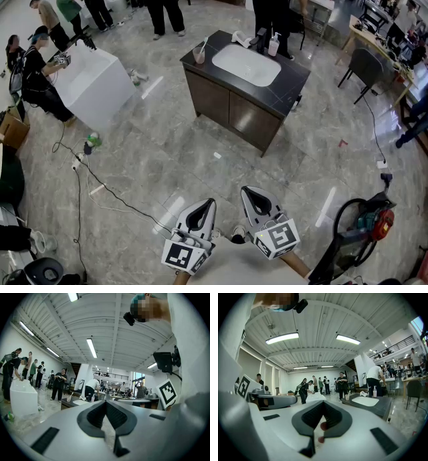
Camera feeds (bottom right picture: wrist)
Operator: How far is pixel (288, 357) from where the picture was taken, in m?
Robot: 2.44 m.
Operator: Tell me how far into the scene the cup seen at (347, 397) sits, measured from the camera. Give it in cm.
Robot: 78 cm.
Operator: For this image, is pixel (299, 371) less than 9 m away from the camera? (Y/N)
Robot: Y.
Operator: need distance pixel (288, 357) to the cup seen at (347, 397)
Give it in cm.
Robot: 333 cm.
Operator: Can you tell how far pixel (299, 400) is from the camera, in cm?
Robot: 297 cm.
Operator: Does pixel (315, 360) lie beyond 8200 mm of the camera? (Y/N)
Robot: N.
